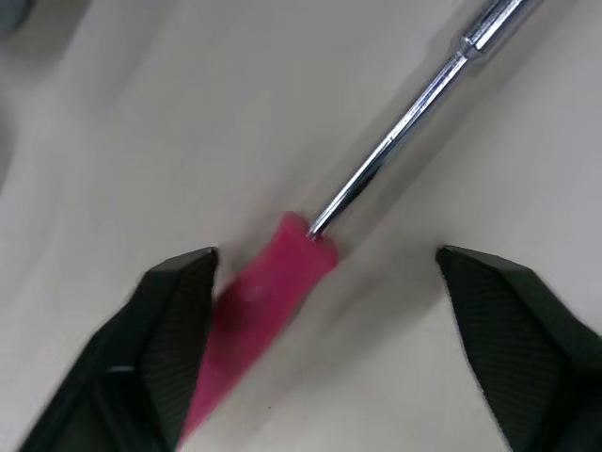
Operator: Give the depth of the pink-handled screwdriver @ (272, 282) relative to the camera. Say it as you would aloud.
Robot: Four inches.
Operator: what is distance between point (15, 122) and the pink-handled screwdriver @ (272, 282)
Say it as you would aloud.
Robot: Four inches.
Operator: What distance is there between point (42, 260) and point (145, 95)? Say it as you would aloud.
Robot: Three inches.
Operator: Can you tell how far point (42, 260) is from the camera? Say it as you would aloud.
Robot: Five inches.
